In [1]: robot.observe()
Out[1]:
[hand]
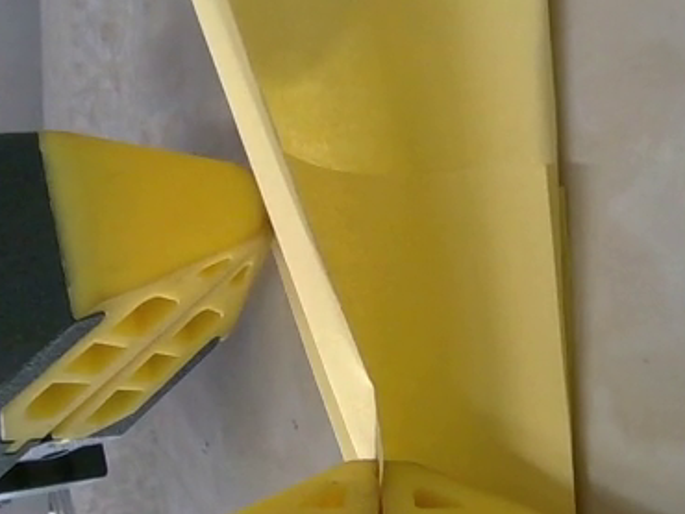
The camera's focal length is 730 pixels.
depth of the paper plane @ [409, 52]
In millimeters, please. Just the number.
97
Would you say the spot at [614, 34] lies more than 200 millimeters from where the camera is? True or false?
False.
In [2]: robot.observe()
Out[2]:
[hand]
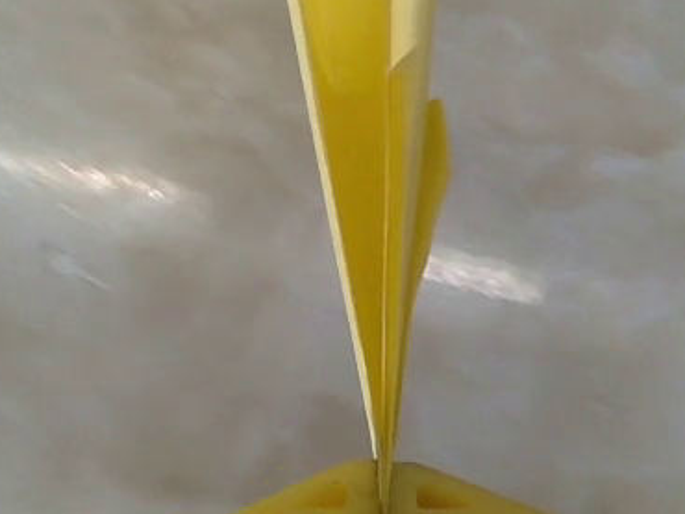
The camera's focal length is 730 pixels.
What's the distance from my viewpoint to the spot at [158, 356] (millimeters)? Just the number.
197
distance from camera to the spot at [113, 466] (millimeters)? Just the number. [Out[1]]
367
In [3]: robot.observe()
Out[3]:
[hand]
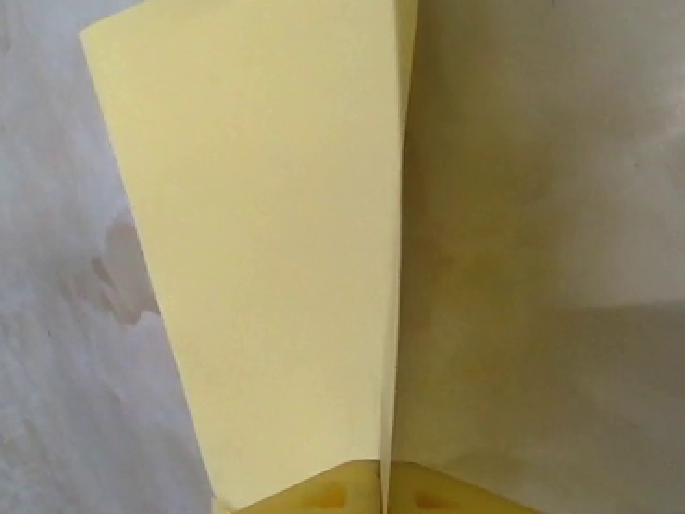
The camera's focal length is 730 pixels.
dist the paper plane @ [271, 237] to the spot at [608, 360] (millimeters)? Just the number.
60
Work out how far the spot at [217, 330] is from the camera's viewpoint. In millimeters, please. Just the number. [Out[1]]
157
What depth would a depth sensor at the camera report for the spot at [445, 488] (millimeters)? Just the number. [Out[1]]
82
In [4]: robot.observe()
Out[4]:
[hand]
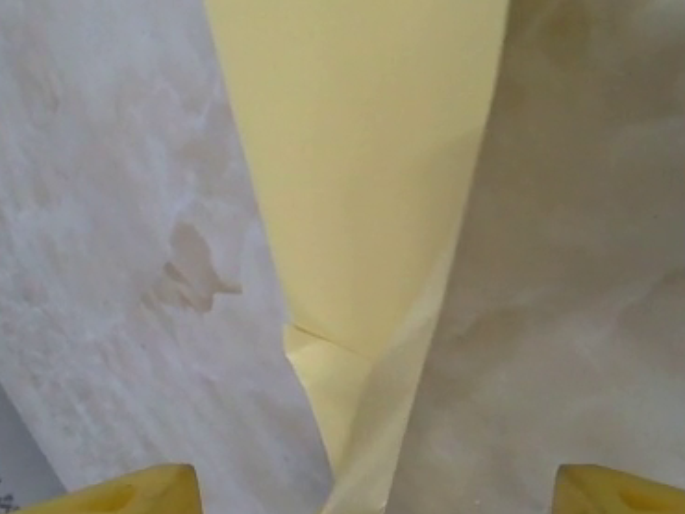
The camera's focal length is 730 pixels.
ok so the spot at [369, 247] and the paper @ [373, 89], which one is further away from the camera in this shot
spot at [369, 247]
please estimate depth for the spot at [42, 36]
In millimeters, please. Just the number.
225
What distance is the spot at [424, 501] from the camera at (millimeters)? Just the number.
188
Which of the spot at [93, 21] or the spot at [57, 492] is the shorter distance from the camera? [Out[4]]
spot at [93, 21]
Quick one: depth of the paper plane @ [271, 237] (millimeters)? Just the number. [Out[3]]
124
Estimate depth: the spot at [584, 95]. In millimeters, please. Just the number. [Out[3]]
76
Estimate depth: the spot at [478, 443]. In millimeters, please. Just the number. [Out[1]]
93
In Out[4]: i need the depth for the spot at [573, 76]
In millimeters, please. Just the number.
98
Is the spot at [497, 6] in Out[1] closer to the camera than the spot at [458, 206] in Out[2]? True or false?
True.
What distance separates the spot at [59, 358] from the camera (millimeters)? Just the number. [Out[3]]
260
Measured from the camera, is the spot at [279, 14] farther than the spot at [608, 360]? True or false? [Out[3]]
True.
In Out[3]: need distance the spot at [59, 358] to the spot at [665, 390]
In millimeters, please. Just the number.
225
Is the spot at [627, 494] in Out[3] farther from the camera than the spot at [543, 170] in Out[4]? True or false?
False.
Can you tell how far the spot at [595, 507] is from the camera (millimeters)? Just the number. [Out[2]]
214
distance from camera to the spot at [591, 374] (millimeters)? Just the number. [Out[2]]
211
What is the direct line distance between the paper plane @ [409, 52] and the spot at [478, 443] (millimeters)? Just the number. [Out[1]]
52
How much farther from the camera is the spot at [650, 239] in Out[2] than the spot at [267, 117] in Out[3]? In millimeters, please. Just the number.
95
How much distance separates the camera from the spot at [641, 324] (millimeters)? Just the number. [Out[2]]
211
